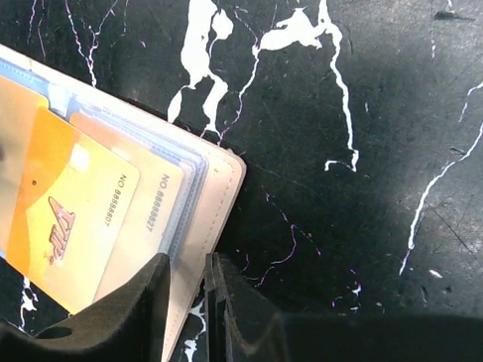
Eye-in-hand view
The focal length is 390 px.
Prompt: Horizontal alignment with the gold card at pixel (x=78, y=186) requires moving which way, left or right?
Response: Left

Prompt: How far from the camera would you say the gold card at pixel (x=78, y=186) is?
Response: 16.4 centimetres

